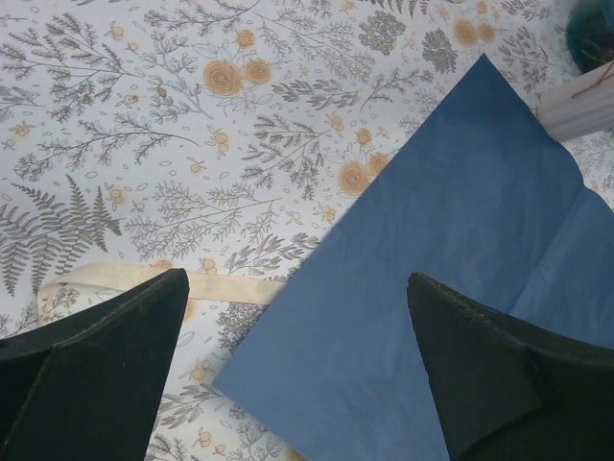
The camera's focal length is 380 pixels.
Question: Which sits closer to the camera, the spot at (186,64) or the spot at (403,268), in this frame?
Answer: the spot at (186,64)

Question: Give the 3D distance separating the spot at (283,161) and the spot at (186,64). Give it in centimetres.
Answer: 14.0 centimetres

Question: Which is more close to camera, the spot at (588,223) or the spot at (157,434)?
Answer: the spot at (157,434)

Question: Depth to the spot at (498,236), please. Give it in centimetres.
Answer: 51.0 centimetres

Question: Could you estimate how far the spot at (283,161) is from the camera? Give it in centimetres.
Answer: 41.2 centimetres

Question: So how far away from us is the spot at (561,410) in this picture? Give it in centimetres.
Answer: 6.3 centimetres

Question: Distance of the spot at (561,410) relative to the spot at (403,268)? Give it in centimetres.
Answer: 39.9 centimetres

